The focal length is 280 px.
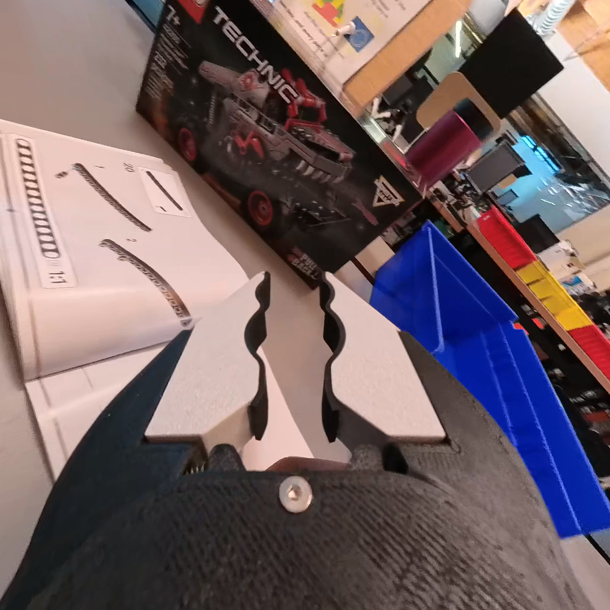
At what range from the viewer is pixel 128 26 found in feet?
1.160

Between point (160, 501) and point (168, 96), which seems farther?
point (168, 96)

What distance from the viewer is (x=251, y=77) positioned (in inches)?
8.80

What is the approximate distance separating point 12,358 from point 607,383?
2125 mm

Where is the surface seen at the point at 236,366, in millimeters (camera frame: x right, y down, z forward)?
(-20, 18, 79)

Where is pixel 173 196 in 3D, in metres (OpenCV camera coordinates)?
(-0.119, -0.098, 0.246)

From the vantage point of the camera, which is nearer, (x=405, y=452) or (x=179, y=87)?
(x=405, y=452)

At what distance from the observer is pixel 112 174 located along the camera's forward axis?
21.5 centimetres

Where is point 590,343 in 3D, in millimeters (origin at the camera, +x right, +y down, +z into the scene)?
(1446, 197, 1477)

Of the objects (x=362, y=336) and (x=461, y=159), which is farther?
(x=461, y=159)

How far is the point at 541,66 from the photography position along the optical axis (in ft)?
3.427

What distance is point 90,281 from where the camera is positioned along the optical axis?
0.145 meters

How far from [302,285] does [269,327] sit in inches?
3.22

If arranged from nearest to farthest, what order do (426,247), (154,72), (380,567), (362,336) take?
(380,567) < (362,336) < (154,72) < (426,247)

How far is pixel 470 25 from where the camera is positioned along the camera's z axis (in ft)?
15.347

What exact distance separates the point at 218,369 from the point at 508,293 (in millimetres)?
1903

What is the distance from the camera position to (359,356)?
85 mm

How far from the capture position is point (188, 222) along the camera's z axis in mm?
237

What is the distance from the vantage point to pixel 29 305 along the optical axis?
0.407ft

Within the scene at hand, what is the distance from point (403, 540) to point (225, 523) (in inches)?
1.13

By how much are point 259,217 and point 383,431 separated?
26.1cm

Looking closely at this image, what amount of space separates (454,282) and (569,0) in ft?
18.064

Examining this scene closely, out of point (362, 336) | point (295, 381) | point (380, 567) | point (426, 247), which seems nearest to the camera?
point (380, 567)
